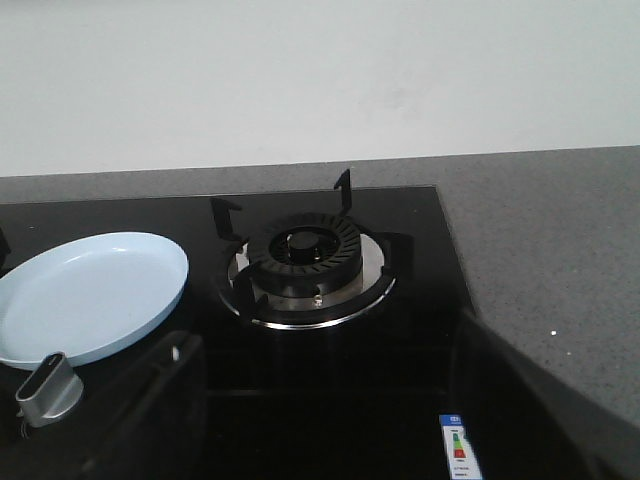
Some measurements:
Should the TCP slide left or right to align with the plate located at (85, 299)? left
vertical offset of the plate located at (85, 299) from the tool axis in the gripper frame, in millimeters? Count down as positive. 155
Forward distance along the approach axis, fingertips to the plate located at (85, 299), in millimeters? 313
